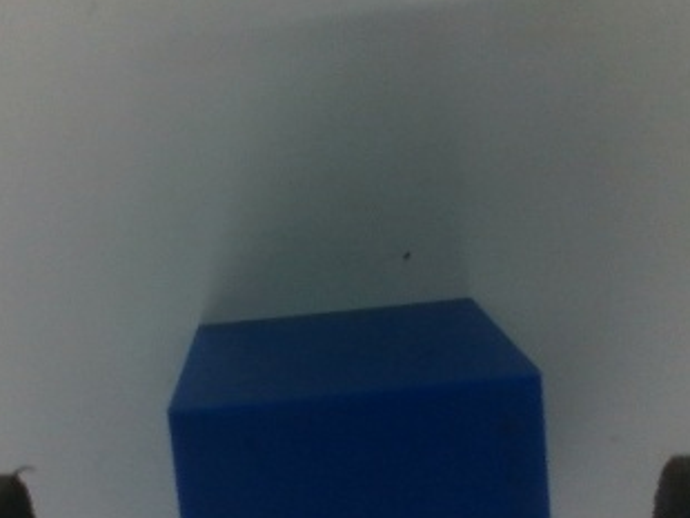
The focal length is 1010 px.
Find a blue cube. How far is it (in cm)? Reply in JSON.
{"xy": [359, 416], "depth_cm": 13.1}
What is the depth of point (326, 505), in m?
0.13
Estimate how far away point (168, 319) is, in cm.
17.3
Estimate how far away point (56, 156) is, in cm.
16.7
